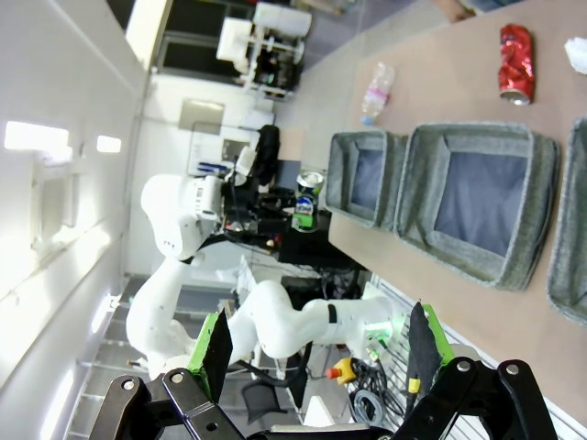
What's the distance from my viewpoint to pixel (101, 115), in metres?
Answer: ~3.460 m
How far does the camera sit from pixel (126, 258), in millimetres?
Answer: ~5929 mm
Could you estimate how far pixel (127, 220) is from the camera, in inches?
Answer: ~229.9 in
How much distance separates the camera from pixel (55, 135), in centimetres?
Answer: ~229.4 cm
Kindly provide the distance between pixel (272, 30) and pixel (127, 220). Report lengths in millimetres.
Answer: ~4214 mm
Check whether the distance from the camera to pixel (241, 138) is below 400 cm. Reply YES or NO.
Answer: NO
